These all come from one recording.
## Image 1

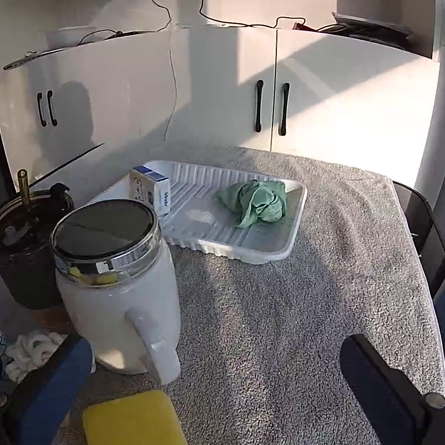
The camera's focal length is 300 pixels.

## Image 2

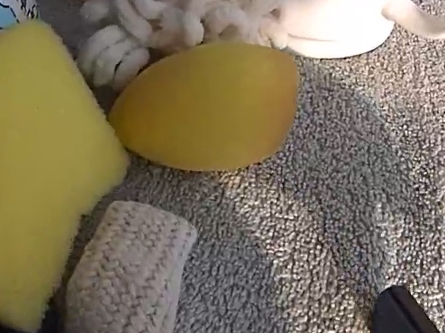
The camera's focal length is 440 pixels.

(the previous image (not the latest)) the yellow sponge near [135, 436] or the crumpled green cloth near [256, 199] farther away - The crumpled green cloth.
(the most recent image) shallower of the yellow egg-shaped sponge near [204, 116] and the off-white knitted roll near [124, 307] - The off-white knitted roll.
